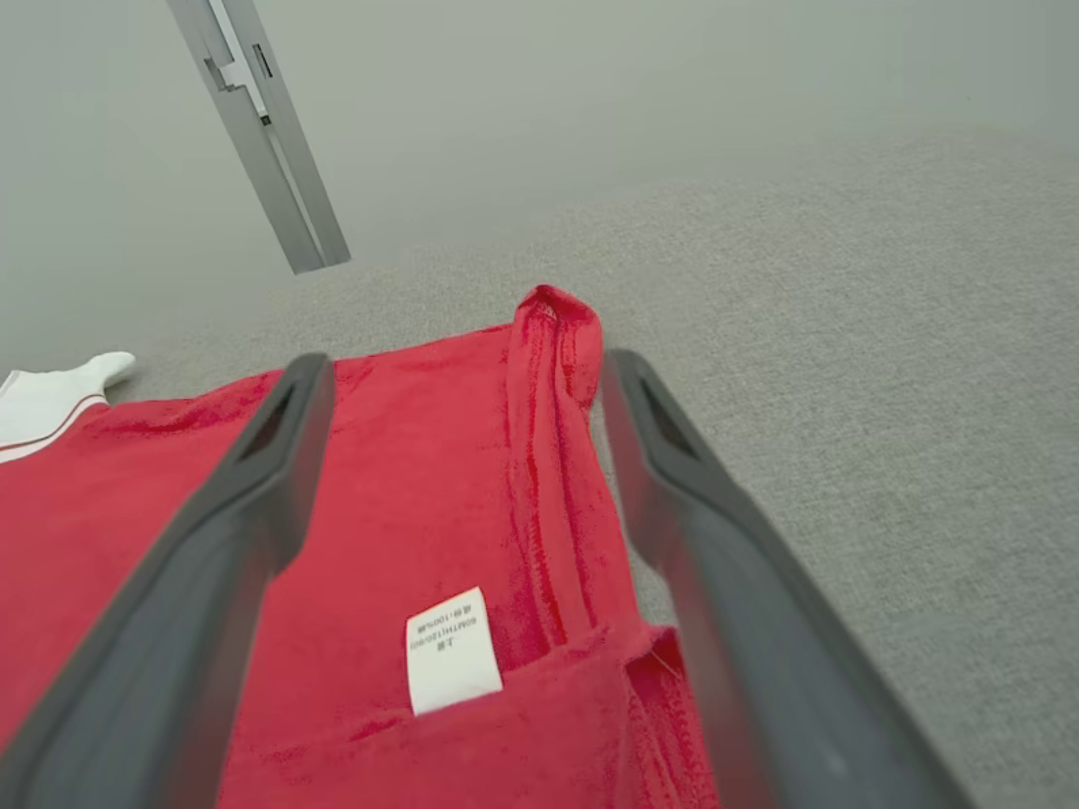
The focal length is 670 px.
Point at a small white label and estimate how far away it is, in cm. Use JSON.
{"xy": [451, 671], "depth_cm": 19.1}
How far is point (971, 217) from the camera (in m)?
0.334
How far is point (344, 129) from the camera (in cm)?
75.1
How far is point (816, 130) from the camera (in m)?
0.753
